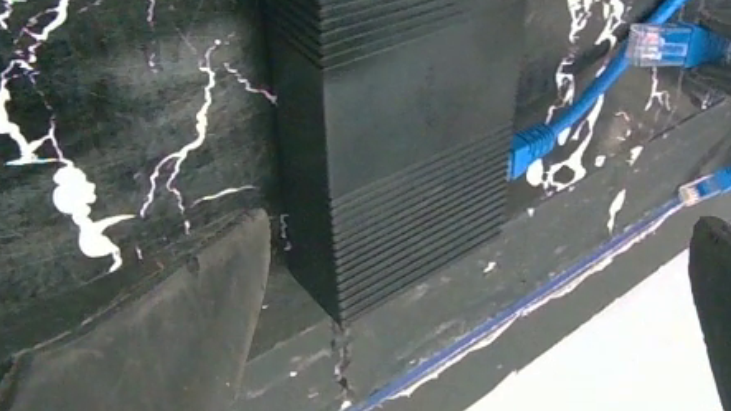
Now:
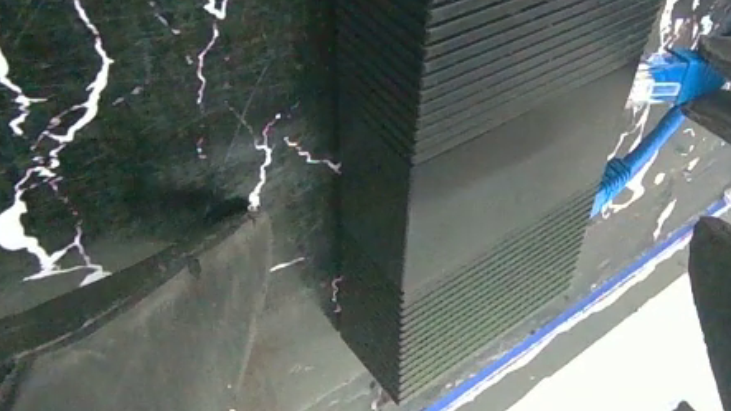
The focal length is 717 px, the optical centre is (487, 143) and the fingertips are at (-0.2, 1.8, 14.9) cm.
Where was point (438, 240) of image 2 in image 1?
[356, 151]
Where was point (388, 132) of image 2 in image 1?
[302, 44]
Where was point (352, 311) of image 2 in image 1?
[299, 245]
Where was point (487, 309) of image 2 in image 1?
[418, 237]
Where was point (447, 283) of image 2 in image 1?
[372, 199]
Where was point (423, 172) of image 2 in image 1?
[333, 78]
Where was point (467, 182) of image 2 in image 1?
[377, 97]
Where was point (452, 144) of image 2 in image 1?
[358, 55]
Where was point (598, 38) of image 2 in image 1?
out of view
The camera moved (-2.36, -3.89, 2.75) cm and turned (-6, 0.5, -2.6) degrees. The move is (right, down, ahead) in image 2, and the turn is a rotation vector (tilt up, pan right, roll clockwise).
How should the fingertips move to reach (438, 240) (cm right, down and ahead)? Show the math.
Same point in image 1: (356, 151)
Lens distortion: small
With the camera's turn undone = (356, 151) rotated by (6, -0.5, 2.6) degrees = (350, 70)
Disparity in y = 70 − 240 = -170 px
Pixels from centre = 70 − 143 = -73 px
Depth = (focal length × move down − pixels from centre × move ahead) / disparity = (717 × (-3.89) − (-73) × 2.75) / (-170) = (-2789.13 − (-200.75)) / (-170) = -2588.38 / (-170) = 15.2 cm
Right of the camera = (x − centre x) × depth / focal length = (438 − 487) × 15.2 / 717 = -1.0 cm
Down from the camera = (y − centre y) × depth / focal length = (240 − 143) × 15.2 / 717 = 2.1 cm
From the fingertips = (right, down, depth) − fingertips = (-1.0, 2.1, 15.2) − (-0.2, 1.8, 14.9) = (-0.8, 0.3, 0.3) cm
Would closing now pinch that exact spot? yes
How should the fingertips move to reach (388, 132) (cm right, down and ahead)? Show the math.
Same point in image 1: (302, 44)
Lens distortion: small
With the camera's turn undone = (302, 44) rotated by (6, -0.5, 2.6) degrees = (298, -43)
Disparity in y = -43 − 132 = -175 px
Pixels from centre = -43 − 143 = -186 px
Depth = (focal length × move down − pixels from centre × move ahead) / disparity = (717 × (-3.89) − (-186) × 2.75) / (-175) = (-2789.13 − (-511.5)) / (-175) = -2277.63 / (-175) = 13.0 cm
Right of the camera = (x − centre x) × depth / focal length = (388 − 487) × 13.0 / 717 = -1.8 cm
Down from the camera = (y − centre y) × depth / focal length = (132 − 143) × 13.0 / 717 = -0.2 cm
From the fingertips = (right, down, depth) − fingertips = (-1.8, -0.2, 13.0) − (-0.2, 1.8, 14.9) = (-1.6, -2.0, -1.9) cm
Would closing now pinch that exact spot? no
